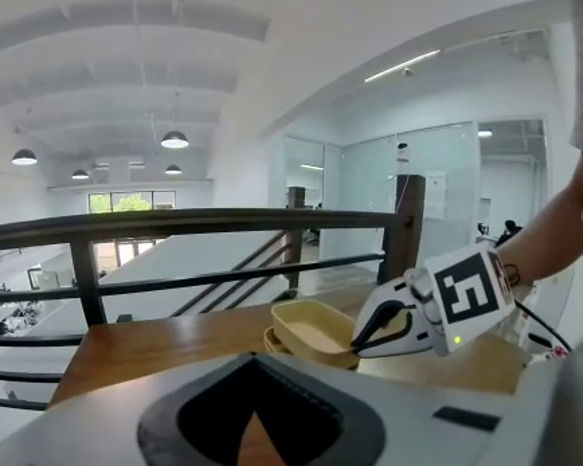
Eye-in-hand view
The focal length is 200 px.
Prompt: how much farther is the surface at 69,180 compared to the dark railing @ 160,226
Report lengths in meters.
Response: Looks like 3.06 metres.

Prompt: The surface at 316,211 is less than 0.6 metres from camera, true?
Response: no

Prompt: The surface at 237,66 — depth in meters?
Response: 3.37 metres or so.

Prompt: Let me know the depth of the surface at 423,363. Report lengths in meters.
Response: 0.36 metres from the camera.

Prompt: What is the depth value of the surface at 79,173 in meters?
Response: Depth: 3.71 metres.

